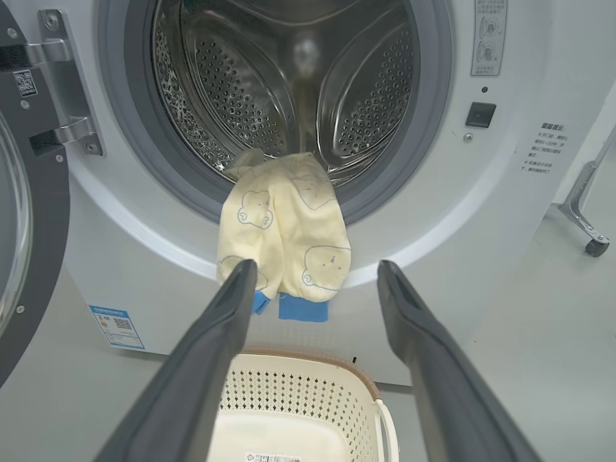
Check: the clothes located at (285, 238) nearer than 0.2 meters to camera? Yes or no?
No
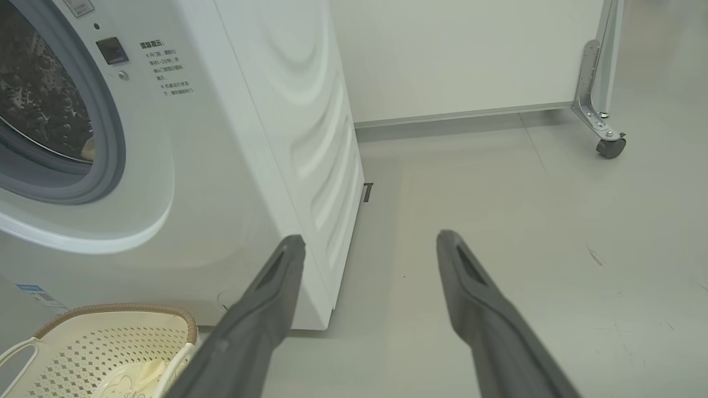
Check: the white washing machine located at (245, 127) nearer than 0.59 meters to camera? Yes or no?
Yes
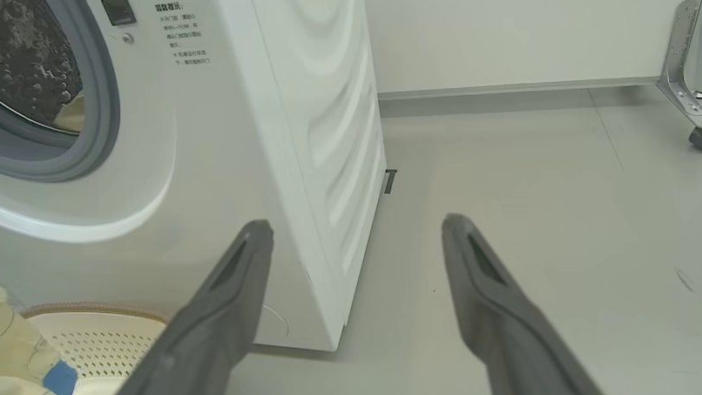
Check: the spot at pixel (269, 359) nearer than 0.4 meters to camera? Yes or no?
No
